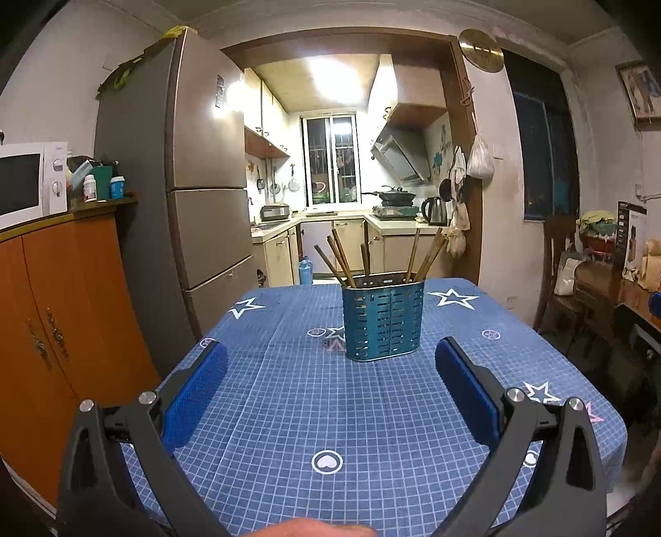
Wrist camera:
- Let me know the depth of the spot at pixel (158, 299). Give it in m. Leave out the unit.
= 0.820
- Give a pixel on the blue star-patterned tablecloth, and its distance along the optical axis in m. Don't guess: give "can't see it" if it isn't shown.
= (331, 405), 0.342 m
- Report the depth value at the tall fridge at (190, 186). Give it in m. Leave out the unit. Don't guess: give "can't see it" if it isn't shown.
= 0.766
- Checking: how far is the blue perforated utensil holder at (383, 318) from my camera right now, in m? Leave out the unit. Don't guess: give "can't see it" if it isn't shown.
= 0.425
